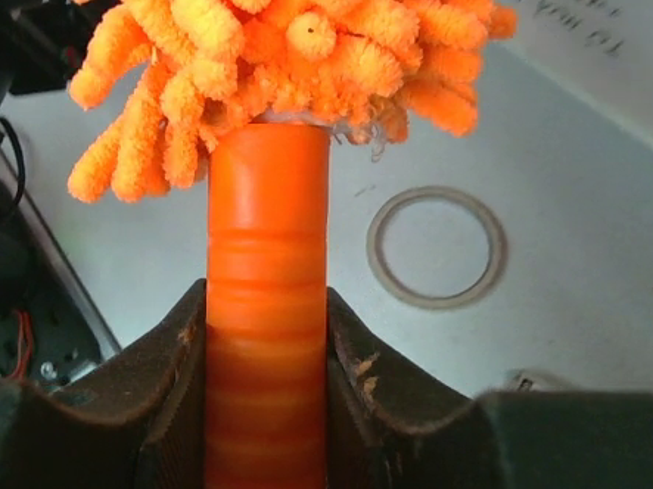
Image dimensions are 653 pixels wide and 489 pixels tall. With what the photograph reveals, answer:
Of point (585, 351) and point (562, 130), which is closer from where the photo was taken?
point (585, 351)

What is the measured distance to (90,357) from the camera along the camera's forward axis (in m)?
0.42

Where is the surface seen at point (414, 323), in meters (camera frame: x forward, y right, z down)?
(0.411, 0.060, 0.054)

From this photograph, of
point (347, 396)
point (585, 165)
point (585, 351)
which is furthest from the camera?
point (585, 165)

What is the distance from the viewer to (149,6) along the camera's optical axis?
0.10 m

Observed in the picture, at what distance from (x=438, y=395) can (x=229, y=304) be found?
0.141 ft

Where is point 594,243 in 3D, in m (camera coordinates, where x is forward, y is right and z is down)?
(0.418, 0.184, -0.001)

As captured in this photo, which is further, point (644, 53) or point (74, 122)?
point (74, 122)

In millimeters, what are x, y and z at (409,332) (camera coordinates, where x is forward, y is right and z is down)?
(410, 56, 60)

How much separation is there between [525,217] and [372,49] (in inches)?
14.05

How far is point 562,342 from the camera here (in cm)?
39.8

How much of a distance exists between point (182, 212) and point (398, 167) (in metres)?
0.17

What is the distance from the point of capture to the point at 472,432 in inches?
1.63

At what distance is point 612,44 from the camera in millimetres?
311

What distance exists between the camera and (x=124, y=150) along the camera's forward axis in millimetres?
104

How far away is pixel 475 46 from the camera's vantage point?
107 millimetres

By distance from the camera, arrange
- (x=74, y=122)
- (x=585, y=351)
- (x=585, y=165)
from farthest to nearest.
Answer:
(x=74, y=122), (x=585, y=165), (x=585, y=351)

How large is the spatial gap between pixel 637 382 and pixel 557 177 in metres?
0.15

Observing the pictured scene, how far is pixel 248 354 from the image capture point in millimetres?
105

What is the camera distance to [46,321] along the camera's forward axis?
42.9cm

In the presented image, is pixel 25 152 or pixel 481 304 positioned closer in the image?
pixel 481 304

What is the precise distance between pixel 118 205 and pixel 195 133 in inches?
15.37

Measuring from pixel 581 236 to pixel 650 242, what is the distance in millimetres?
44
